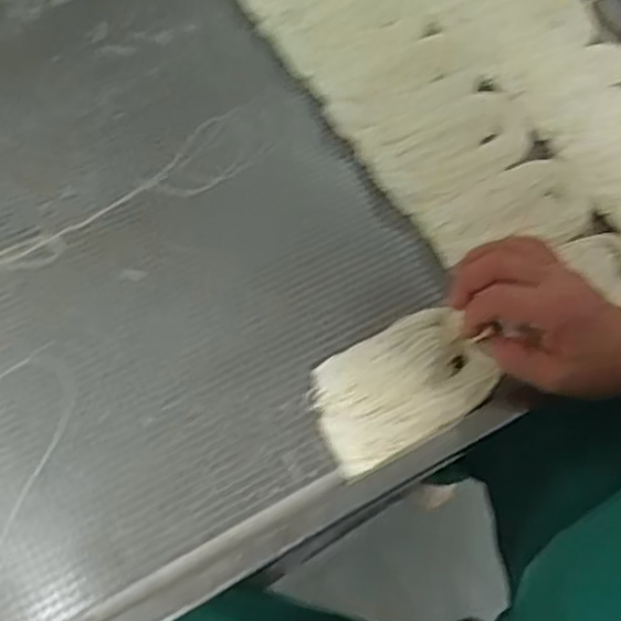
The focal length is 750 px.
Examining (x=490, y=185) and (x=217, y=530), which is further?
(x=490, y=185)

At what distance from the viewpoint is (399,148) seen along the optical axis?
2.108 ft

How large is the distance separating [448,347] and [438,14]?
0.363 m

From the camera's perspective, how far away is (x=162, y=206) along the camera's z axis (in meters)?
0.594

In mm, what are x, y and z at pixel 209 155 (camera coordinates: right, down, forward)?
(-85, -130, 626)

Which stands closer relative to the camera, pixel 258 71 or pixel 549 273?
pixel 549 273

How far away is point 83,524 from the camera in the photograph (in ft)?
1.554

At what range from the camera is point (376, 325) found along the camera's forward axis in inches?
22.47

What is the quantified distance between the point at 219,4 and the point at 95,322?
1.162 ft

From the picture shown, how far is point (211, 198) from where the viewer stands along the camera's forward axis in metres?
0.609

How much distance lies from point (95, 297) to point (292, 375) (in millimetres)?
158

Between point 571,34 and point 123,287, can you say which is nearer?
point 123,287

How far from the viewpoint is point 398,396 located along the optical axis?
53.0cm

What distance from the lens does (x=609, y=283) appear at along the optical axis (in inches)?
23.91

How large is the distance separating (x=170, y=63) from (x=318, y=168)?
0.170m

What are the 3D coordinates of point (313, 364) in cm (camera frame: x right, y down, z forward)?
(0.2, 3.9, 55.1)

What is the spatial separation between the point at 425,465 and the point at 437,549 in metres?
0.694

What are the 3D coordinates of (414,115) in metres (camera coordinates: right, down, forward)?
(0.090, -0.170, 0.663)

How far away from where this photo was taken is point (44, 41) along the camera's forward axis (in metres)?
0.661

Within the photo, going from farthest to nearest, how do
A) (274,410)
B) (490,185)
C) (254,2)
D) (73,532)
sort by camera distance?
(254,2)
(490,185)
(274,410)
(73,532)

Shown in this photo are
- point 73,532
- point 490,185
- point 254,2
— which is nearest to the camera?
point 73,532

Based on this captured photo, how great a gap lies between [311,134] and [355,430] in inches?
10.69

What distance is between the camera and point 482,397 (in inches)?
21.08
